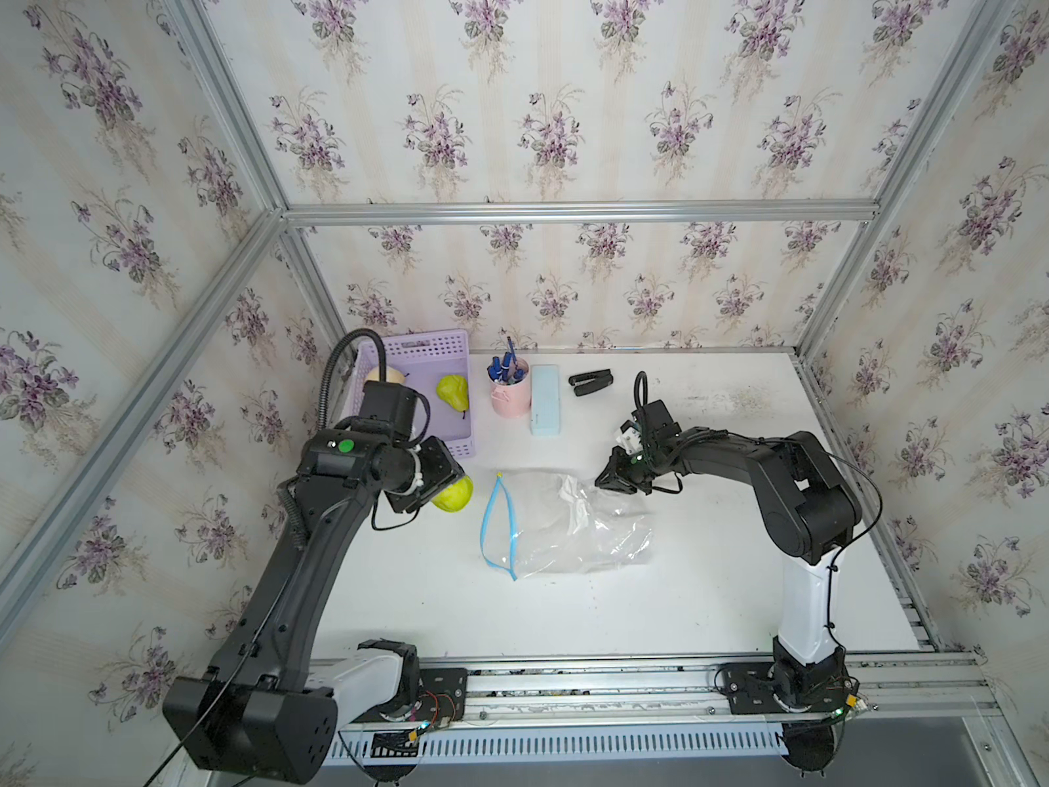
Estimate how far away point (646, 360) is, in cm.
129.0
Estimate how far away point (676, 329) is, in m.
1.237
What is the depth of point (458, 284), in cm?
112.2
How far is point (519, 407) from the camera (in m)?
1.087
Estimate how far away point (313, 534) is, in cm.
43.9
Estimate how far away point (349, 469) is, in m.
0.478
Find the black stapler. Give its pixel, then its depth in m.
(591, 381), 1.139 m
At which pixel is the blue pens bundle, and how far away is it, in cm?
(507, 370), 107.6 cm
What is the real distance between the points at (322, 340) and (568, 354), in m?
0.603
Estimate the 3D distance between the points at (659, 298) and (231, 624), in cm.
107.7
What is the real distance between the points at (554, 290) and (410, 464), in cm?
65.7
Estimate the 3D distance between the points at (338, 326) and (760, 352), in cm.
107.0
